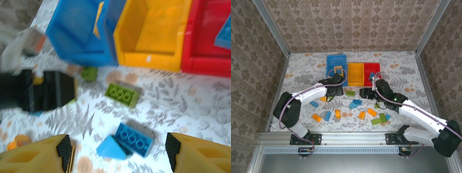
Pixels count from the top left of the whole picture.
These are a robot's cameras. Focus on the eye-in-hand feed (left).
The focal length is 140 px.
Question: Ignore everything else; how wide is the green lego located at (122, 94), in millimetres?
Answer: 30 mm

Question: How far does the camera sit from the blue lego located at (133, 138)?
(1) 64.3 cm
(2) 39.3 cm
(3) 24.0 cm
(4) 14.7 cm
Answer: 3

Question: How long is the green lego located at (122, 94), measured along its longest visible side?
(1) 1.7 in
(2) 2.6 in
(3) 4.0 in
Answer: 2

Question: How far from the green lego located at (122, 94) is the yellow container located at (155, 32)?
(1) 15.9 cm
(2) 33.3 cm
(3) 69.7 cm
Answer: 1

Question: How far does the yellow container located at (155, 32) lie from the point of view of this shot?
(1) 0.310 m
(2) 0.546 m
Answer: 1

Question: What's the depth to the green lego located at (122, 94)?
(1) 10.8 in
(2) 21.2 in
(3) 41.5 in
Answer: 1

